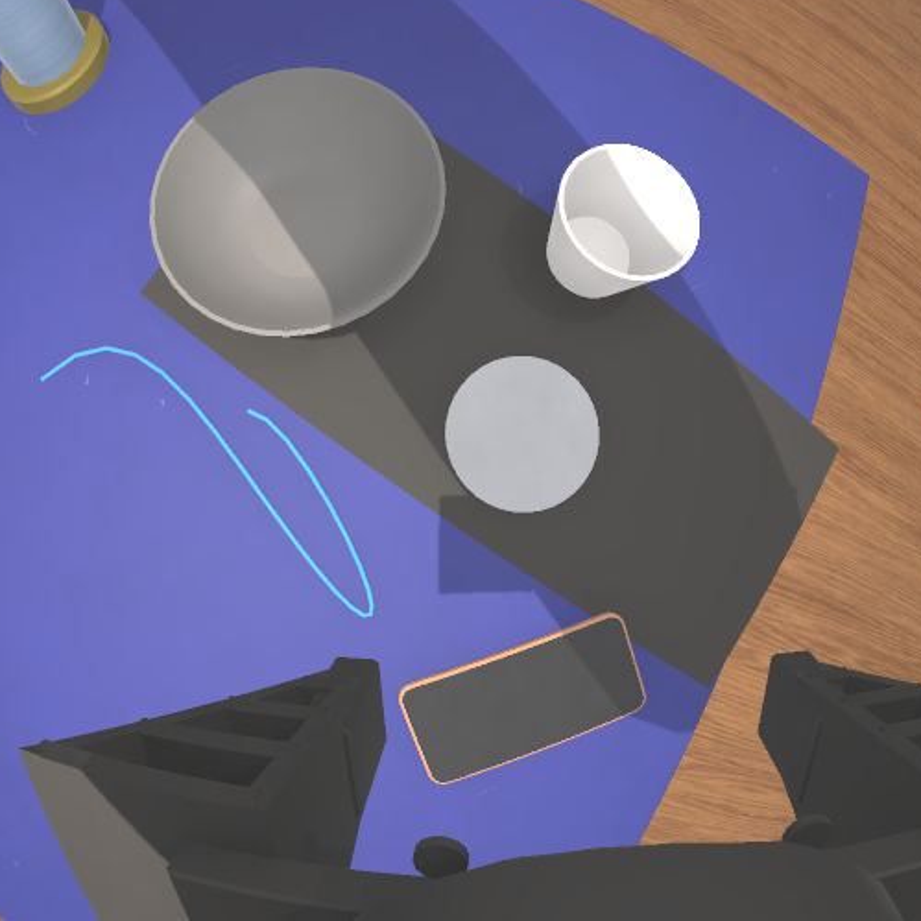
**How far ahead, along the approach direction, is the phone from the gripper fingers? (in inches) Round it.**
10

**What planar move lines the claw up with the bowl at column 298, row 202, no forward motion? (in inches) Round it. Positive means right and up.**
-6, +6

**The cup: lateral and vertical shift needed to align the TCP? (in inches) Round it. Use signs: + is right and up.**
+2, +5

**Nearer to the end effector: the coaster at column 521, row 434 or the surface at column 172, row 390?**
coaster

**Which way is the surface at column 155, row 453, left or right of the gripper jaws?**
left

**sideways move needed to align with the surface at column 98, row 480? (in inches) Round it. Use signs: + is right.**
-11

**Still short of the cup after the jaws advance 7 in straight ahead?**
yes

